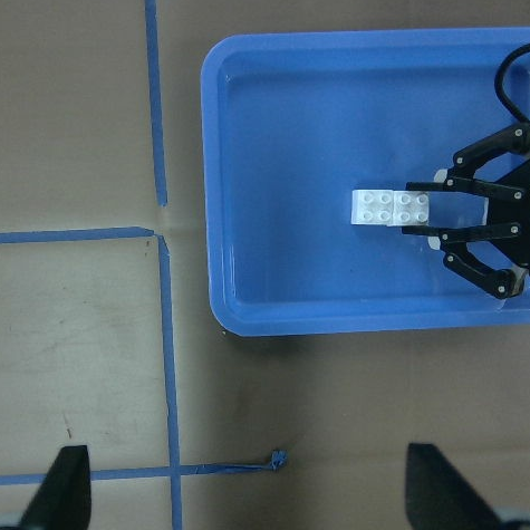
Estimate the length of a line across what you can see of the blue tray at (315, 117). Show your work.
Actual size ≈ 26.2 cm
Edge pixels: (381, 32), (390, 328)
Size in pixels = sqrt((390 - 381)^2 + (328 - 32)^2) = 296 px
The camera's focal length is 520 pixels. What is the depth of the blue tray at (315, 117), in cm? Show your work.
Distance = focal length * actual size / size in pixels = 520 * 26.2 / 296 = 46.0 cm
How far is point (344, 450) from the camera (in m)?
0.518
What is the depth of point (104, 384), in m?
0.506
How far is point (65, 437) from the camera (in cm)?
51.1
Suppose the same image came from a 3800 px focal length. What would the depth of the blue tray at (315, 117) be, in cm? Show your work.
Distance = focal length * actual size / size in pixels = 3800 * 26.2 / 296 = 336.4 cm
